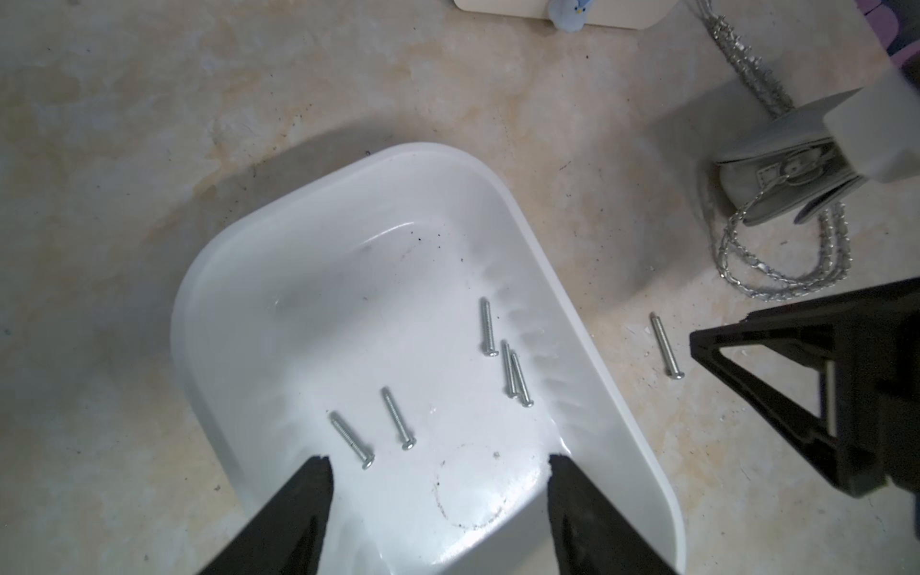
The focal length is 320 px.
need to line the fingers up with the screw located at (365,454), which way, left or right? left
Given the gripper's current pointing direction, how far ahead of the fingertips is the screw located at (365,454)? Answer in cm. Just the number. 6.6
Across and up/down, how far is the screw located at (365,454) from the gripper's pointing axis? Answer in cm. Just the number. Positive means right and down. -4.9, 8.1
